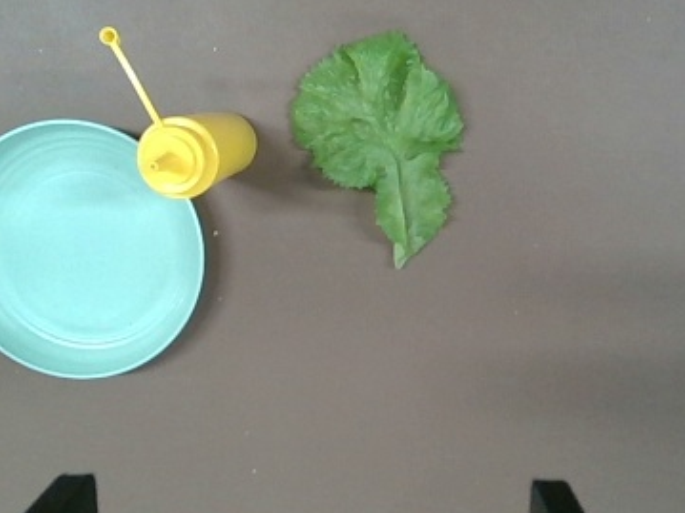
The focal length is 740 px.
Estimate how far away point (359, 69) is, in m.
0.539
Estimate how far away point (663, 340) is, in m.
0.576
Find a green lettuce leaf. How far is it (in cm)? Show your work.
Location: (374, 115)
Endpoints: (328, 57), (448, 208)
Span in pixels = sqrt((448 - 328)^2 + (208 - 57)^2) = 193 px
Actual span: about 14.2 cm
Distance from the camera = focal length * actual span / span in pixels = 740 * 14.2 / 193 = 54.4 cm
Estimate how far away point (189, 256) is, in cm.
56.1
